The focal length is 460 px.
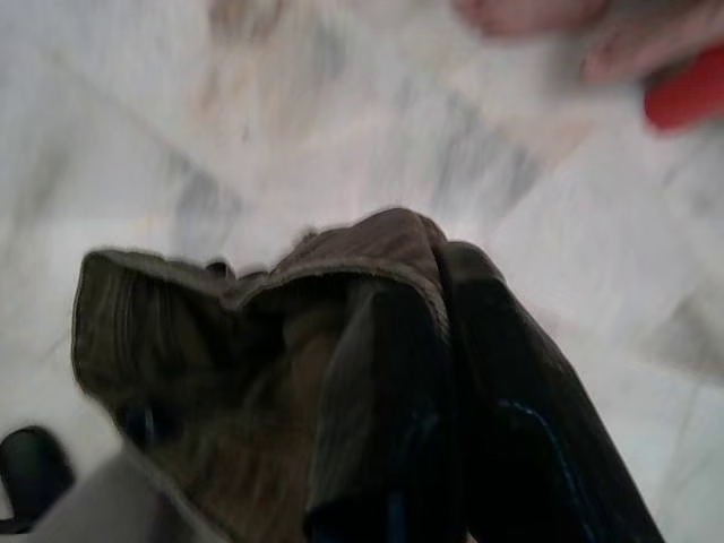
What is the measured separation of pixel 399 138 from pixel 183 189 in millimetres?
309

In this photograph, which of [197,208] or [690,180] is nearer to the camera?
[197,208]

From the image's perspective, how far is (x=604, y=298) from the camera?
2.388ft

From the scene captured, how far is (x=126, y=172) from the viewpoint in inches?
24.04

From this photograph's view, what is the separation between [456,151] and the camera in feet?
2.195

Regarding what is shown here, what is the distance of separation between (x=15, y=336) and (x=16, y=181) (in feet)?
0.662

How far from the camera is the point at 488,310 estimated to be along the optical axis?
0.064m

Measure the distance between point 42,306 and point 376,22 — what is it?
0.600 m

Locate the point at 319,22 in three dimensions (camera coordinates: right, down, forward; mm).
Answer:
(-60, -355, 647)

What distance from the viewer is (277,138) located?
24.95 inches

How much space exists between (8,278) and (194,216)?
247 mm

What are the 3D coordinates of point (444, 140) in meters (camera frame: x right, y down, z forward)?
(0.121, -0.190, 0.667)

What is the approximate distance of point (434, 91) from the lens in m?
0.668

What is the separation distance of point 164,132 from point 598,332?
71.3 cm

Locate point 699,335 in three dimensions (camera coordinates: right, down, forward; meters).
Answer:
(0.583, 0.111, 0.783)

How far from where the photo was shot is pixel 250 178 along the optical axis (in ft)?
2.059

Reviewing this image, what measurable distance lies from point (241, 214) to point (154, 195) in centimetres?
11.8

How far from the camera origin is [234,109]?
24.74 inches

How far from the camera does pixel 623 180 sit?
29.72 inches

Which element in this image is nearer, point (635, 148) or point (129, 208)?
point (129, 208)
